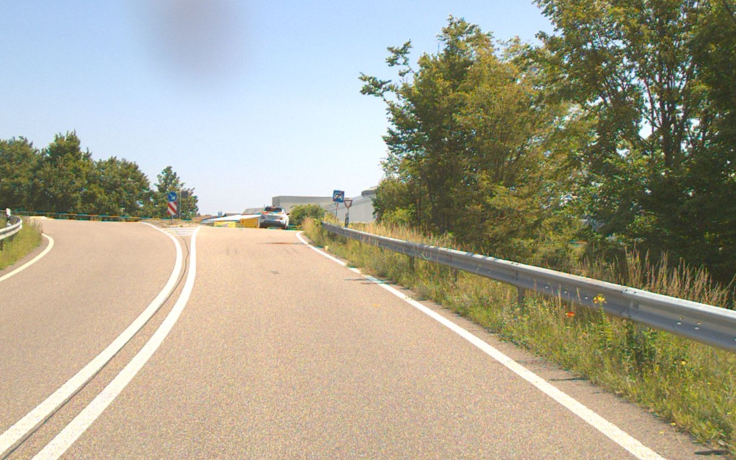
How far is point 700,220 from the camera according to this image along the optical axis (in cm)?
1618

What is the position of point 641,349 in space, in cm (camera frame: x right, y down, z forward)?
(258, 107, 876)

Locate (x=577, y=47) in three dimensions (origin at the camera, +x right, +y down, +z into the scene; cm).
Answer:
(456, -379, 2003)

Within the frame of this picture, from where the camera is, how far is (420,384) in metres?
8.05

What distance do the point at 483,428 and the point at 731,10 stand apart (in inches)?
588

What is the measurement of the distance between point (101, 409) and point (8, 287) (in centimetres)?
1183

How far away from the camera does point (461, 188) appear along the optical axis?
36.4 meters

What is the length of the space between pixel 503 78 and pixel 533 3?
12.9m

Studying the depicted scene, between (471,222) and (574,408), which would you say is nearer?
(574,408)

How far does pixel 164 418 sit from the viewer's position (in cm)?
685

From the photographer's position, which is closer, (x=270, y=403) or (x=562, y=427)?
(x=562, y=427)

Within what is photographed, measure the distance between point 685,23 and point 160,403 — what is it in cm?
1617

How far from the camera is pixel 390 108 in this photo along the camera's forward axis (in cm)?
3716

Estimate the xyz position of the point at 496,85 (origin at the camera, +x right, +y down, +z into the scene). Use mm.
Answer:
(4666, -5027, 33553)

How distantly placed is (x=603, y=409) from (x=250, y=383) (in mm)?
3042

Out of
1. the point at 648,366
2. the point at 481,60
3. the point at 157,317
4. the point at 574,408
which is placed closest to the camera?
the point at 574,408

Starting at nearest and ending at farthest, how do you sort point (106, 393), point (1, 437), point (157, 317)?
point (1, 437)
point (106, 393)
point (157, 317)

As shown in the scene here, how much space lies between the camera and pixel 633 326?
29.0ft

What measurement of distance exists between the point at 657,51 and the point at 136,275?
12157mm

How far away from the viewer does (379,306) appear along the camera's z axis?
47.0 feet

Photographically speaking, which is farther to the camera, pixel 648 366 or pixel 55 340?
pixel 55 340

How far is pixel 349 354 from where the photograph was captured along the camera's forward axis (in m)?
9.70

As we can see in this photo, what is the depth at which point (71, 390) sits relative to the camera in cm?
789
